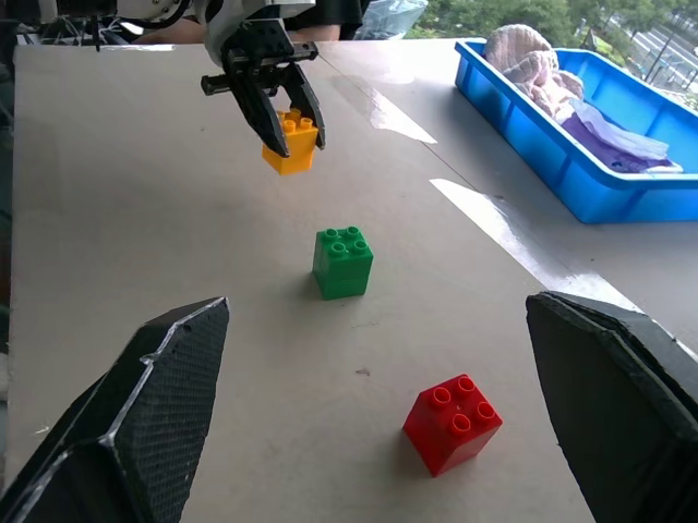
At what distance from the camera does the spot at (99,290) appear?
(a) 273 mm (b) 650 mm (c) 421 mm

(a)

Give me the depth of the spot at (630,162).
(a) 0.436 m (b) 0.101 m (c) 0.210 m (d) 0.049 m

(a)

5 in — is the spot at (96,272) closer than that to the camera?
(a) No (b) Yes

(a)

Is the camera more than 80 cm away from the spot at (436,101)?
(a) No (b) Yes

(a)

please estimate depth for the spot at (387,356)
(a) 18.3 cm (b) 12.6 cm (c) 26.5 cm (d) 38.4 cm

(c)

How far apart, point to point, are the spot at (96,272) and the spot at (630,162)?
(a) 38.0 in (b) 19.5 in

(b)

